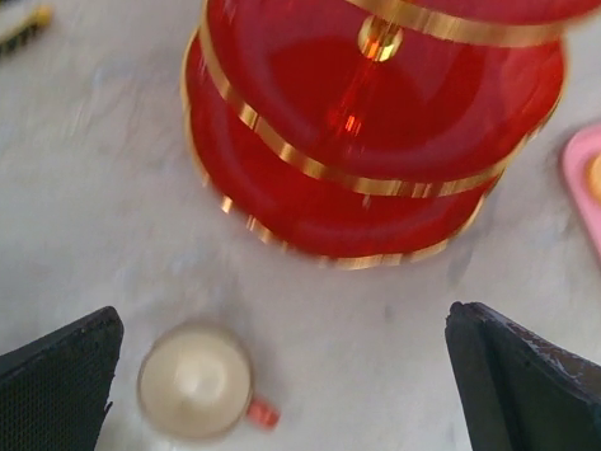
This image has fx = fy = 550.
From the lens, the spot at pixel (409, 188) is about 26.0 cm away.
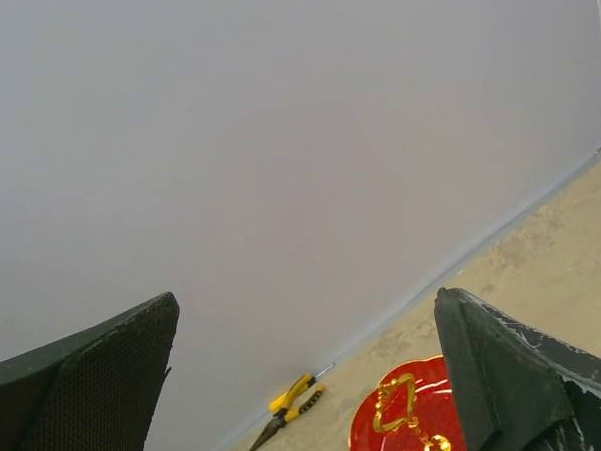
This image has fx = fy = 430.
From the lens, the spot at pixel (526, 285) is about 68.6 cm away.
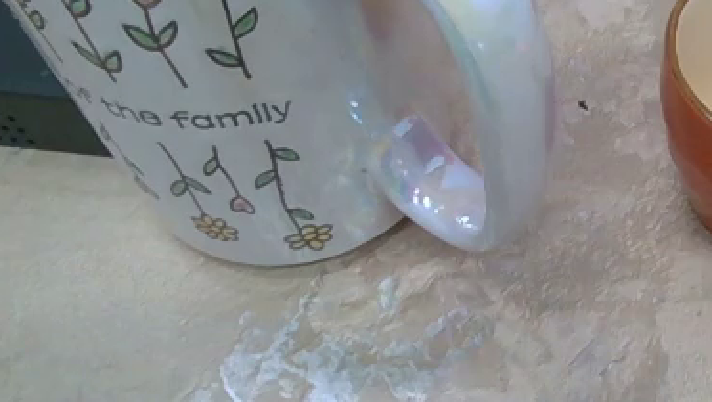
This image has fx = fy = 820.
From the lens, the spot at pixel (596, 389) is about 18.7 cm away.
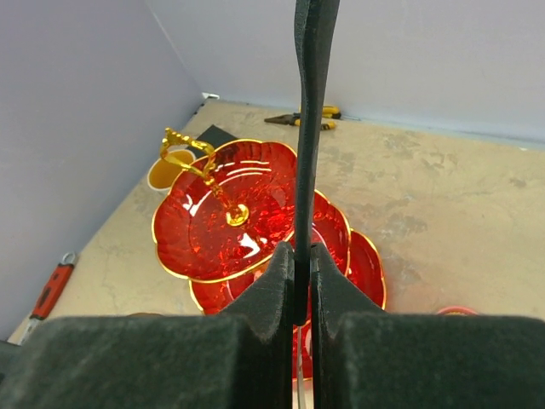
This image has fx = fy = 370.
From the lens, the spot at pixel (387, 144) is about 64.2 cm away.
